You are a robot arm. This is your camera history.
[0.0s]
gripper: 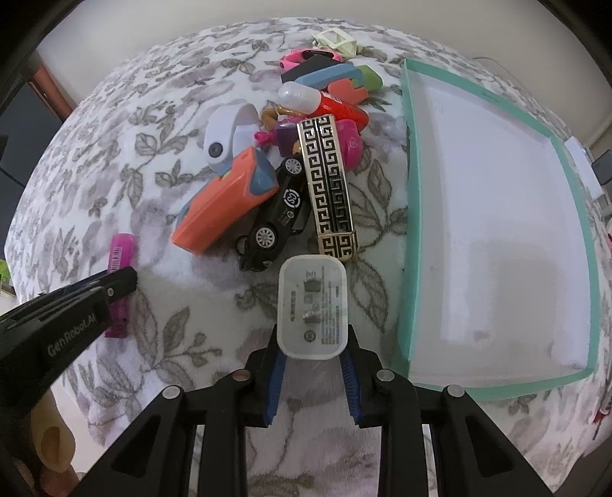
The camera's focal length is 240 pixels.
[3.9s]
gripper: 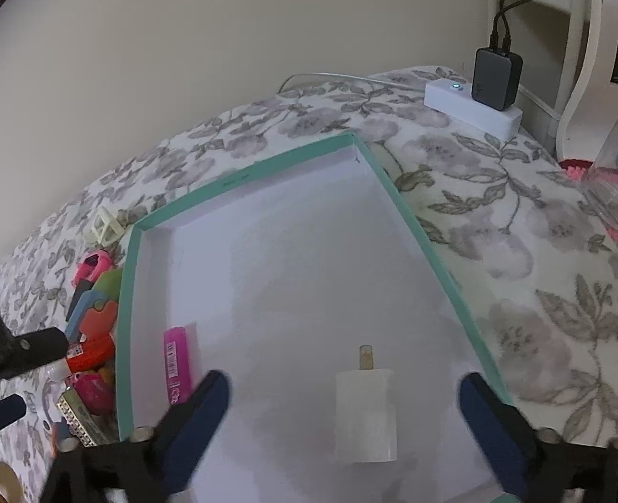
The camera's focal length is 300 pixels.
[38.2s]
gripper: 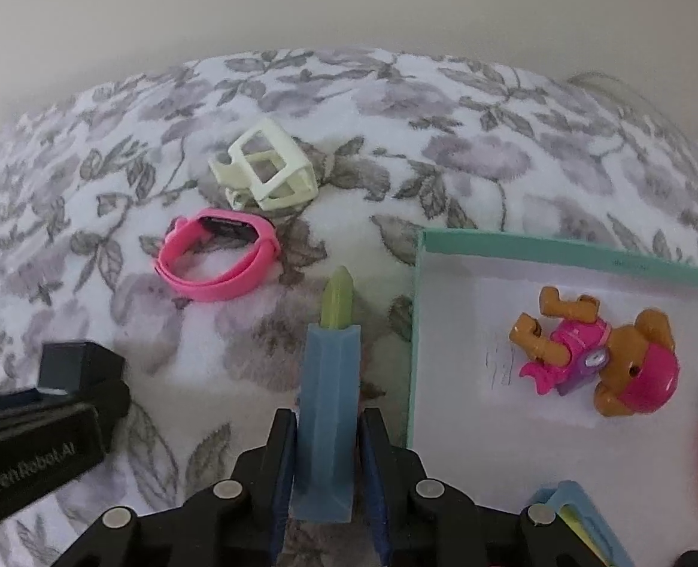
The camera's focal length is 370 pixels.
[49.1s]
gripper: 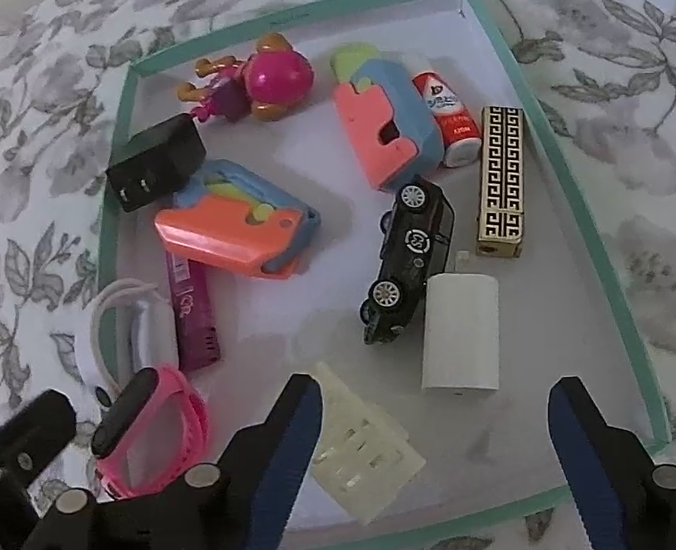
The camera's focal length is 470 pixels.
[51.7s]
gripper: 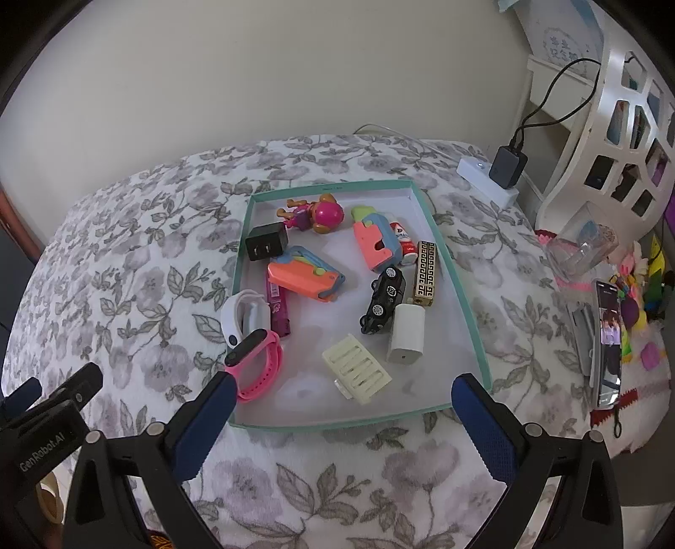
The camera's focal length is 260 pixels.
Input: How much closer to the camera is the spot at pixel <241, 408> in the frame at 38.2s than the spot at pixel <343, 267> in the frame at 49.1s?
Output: 7.6 cm
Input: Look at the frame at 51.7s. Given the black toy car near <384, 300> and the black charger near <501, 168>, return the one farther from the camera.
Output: The black charger
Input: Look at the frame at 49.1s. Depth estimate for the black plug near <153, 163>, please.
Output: About 21.4 cm
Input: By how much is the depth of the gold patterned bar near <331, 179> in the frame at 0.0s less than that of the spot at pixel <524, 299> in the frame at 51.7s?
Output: 15.4 cm
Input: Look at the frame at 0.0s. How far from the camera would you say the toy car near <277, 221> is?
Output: About 11.4 cm
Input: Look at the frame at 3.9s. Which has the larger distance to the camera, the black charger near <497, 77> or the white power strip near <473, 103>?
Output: The white power strip
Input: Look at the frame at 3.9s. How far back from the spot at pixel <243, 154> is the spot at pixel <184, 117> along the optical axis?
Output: About 11.6 cm
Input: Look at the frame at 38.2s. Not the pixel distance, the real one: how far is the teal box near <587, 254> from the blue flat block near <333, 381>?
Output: About 12.9 cm
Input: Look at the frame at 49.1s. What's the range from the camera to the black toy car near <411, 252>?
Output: About 18.5 cm
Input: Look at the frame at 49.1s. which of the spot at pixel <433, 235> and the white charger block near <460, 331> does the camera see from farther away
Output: The spot at pixel <433, 235>
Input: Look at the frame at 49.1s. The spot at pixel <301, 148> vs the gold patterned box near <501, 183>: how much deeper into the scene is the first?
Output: About 4.8 cm
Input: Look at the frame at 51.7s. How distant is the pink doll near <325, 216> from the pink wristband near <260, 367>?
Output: About 18.4 cm
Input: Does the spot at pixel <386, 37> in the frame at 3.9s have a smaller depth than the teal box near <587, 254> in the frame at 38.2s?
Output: Nope
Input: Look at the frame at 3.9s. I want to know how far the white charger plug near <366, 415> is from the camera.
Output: About 11.0 cm
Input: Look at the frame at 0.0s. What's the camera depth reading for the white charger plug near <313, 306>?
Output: About 9.1 cm
